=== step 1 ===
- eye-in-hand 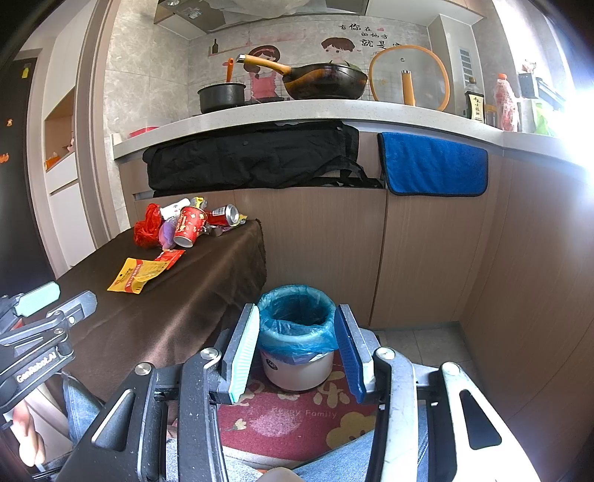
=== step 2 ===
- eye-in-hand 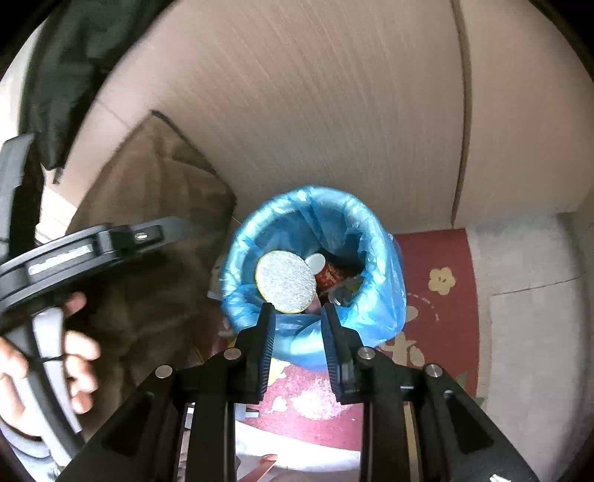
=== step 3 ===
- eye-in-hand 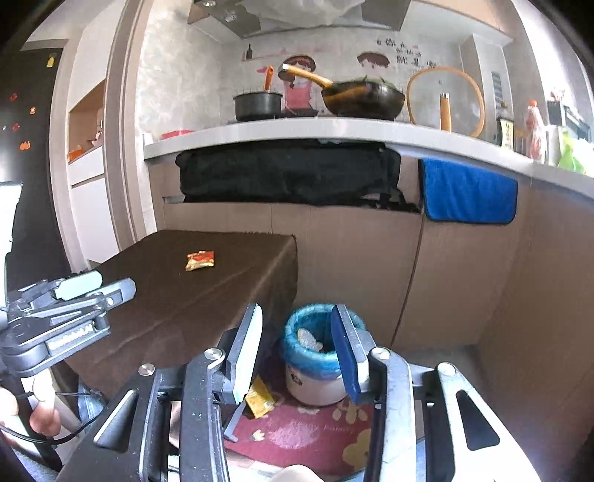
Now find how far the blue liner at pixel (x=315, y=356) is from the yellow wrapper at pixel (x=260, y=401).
approx. 11.2 inches
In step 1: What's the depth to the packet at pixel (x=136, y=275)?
approx. 14.7 inches
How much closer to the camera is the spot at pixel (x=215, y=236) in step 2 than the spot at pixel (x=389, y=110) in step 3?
13.4 inches
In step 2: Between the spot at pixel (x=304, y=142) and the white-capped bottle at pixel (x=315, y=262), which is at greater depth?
the white-capped bottle at pixel (x=315, y=262)
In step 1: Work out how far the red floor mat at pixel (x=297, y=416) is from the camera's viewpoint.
approx. 22.6 inches
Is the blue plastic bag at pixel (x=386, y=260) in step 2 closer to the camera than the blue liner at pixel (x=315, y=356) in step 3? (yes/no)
yes
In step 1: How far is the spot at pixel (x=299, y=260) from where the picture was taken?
approx. 28.1 inches
